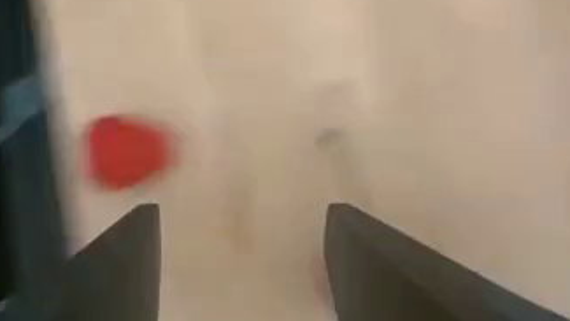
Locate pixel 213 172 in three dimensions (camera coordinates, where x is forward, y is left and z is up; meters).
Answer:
(0.175, 0.023, -0.004)

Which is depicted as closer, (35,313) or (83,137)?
(35,313)

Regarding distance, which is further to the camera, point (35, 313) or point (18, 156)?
point (18, 156)

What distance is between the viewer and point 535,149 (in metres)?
0.170

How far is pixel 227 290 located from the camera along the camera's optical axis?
17.5 centimetres

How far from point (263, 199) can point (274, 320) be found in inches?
1.41

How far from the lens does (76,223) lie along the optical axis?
177mm

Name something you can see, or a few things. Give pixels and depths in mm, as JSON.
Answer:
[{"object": "dark frame rail", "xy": [16, 69], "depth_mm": 177}]

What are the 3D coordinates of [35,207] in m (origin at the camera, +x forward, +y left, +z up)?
(0.177, 0.081, -0.016)

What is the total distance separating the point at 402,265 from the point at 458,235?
3.72 inches

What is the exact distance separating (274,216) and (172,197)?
32mm

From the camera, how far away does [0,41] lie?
177mm

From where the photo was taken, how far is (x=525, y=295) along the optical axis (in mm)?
170

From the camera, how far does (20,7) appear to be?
0.580ft

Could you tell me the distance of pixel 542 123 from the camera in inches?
6.67

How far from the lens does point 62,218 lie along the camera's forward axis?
6.98 inches

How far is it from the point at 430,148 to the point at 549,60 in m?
0.040
